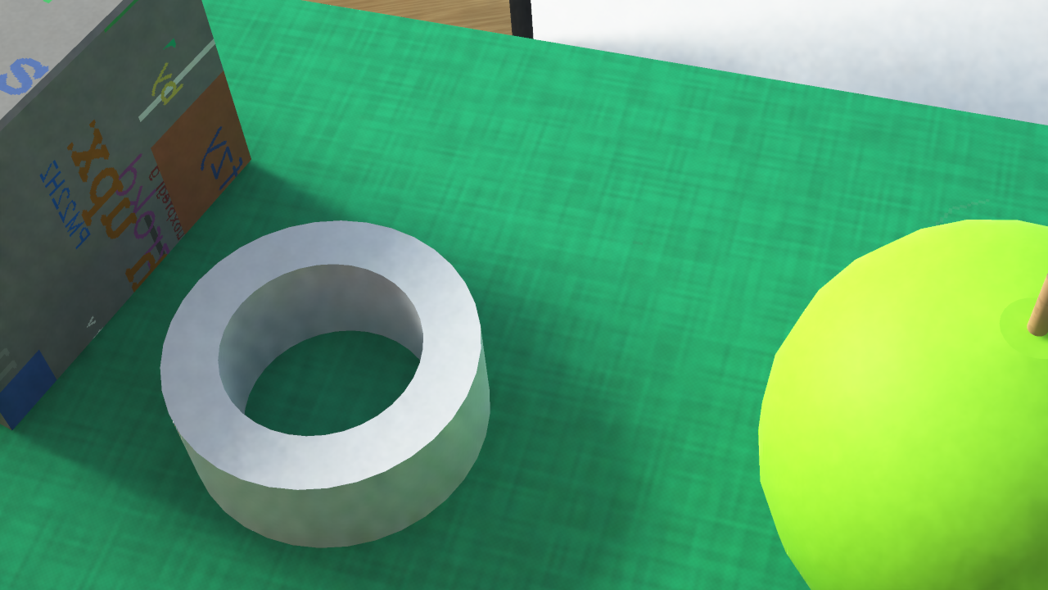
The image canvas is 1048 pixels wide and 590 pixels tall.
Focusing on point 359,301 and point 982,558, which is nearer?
point 982,558

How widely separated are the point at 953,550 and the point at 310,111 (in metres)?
0.16

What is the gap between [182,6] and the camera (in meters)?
0.24

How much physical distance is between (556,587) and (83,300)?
0.09 metres

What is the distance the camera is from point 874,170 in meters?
0.27

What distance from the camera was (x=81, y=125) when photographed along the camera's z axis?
228 millimetres

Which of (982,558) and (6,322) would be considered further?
(6,322)

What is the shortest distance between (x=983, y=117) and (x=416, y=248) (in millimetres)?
112

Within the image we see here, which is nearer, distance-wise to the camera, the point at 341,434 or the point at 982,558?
the point at 982,558

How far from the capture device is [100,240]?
0.24 metres

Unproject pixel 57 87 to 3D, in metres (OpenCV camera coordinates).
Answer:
(-0.070, -0.031, 0.220)

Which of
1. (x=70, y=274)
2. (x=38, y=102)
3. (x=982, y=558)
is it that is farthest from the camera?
(x=70, y=274)

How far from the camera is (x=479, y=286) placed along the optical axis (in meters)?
0.26

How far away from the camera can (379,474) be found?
21.3 cm

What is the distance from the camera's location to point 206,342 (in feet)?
0.75

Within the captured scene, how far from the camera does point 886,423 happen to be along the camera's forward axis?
0.18 meters

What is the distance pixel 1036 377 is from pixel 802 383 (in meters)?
0.03

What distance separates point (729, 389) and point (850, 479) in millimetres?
62

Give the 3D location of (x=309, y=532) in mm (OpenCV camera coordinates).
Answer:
(-33, 36, 223)

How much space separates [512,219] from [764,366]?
54 millimetres

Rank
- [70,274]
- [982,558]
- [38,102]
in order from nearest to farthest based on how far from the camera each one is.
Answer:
[982,558], [38,102], [70,274]

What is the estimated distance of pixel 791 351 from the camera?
195 mm

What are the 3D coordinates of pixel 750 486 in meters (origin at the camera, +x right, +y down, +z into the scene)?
(0.036, 0.030, 0.230)
